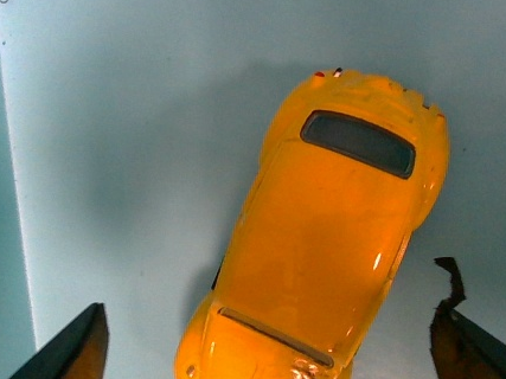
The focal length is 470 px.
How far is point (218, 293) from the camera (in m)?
0.104
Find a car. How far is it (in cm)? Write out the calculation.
Location: (354, 153)
Edges: (237, 220), (389, 289)
Size in the image = sqrt((389 - 237)**2 + (289 - 220)**2) = 167 px
Actual size ~ 3.5 cm
Depth = focal length * actual size / size in the image = 470 * 3.5 / 167 = 9.9 cm
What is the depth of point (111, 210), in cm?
15.2
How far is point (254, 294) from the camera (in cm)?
10.0
